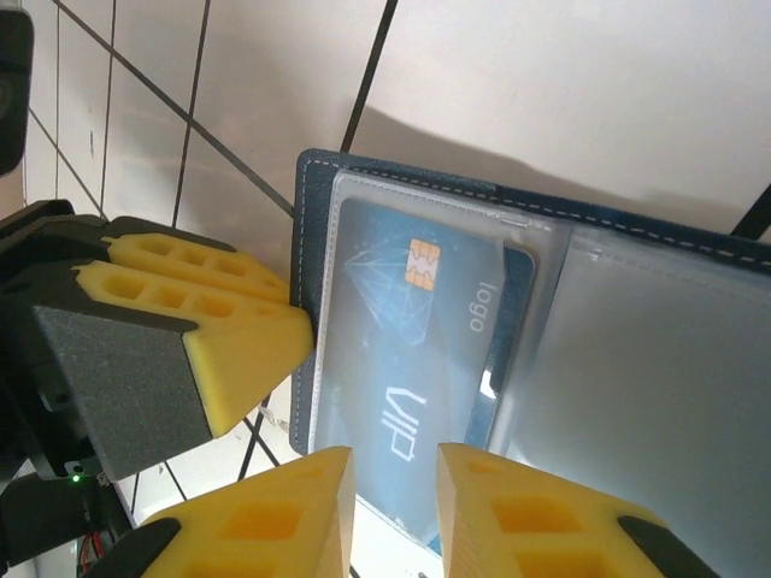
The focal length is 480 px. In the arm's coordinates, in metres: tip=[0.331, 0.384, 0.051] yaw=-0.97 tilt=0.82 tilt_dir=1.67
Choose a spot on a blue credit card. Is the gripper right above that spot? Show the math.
Blue credit card: pixel (410, 337)
Going straight down, the gripper lands at: (469, 431)
Offset right in the picture ≈ -0.016 m
Offset up in the picture ≈ 0.022 m
Picture right, in the arm's axes = (cos(yaw), sin(yaw)) = (cos(-0.97), sin(-0.97)) = (0.565, -0.825)
Picture up, in the arm's axes = (-sin(yaw), cos(yaw)) = (0.825, 0.565)
Move = offset right × picture right + offset up × picture up = -0.016 × (0.565, -0.825) + 0.022 × (0.825, 0.565) = (0.009, 0.026) m
New position = tip + move = (0.331, 0.384) + (0.009, 0.026) = (0.340, 0.410) m
Length of the move = √(0.009² + 0.026²) = 0.028 m
Lined up (within 0.02 m)? 0.028 ≥ 0.02, so no
